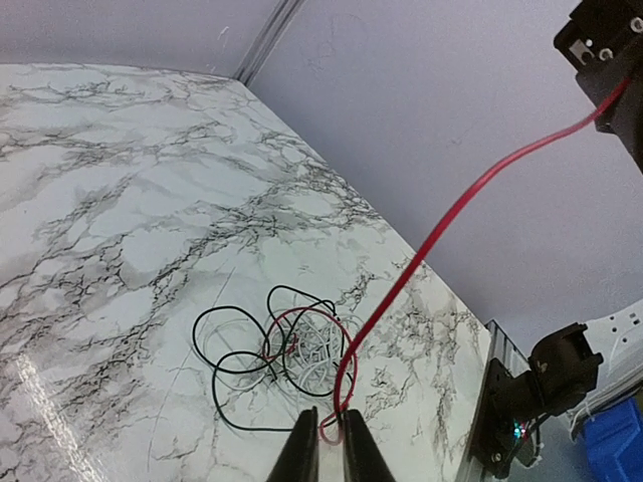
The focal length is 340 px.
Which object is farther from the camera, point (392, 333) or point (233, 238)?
point (392, 333)

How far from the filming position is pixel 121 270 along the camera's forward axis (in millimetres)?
223

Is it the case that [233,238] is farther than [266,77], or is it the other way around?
[266,77]

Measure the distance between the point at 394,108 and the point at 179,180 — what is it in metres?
0.40

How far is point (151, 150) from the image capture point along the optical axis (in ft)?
1.09

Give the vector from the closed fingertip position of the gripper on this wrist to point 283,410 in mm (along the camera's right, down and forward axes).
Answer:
(-33, 65, 133)

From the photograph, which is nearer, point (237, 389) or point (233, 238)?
point (237, 389)

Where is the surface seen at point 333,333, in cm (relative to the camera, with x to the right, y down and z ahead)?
(0.5, 8.0, 31.1)

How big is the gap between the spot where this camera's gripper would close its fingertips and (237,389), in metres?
0.15

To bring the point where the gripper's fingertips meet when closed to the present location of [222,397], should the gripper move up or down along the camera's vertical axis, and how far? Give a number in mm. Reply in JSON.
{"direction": "down", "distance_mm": 48}

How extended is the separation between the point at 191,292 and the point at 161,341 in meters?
0.05

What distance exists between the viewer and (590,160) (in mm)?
421

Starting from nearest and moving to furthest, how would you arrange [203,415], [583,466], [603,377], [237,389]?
1. [203,415]
2. [237,389]
3. [603,377]
4. [583,466]

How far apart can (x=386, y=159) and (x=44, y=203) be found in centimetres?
52.7

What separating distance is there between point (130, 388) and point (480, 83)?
60.1cm

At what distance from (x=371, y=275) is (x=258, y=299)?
6.84 inches

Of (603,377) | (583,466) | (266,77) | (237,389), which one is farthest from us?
(266,77)

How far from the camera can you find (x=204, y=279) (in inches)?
10.51

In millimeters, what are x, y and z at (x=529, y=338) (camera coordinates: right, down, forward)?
(377, 169, 541)

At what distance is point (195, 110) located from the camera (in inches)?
17.71

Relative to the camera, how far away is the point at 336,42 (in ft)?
1.90

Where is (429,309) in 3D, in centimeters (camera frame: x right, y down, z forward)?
(14.0, 8.5, 44.7)

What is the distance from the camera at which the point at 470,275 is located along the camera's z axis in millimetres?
571

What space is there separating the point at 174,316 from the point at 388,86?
0.52 meters

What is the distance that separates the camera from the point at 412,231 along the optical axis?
0.60m

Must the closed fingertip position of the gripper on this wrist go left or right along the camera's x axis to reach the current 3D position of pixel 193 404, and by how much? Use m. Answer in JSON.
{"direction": "left", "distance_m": 0.087}

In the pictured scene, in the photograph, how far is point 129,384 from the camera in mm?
174
